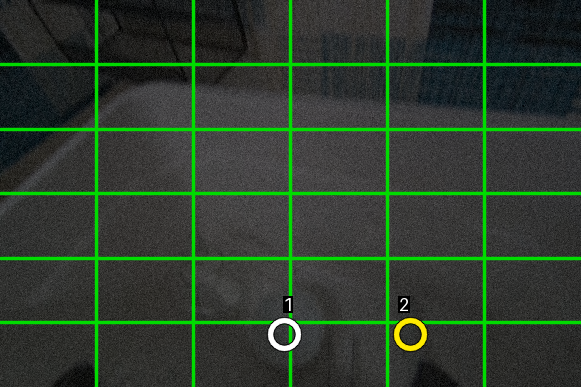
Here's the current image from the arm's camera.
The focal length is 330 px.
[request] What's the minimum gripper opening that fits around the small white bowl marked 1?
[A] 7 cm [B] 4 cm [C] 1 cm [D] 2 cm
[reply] [A] 7 cm
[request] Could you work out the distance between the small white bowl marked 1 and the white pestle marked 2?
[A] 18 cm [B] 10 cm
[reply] [B] 10 cm
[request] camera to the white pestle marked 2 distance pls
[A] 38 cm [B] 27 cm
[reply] [B] 27 cm
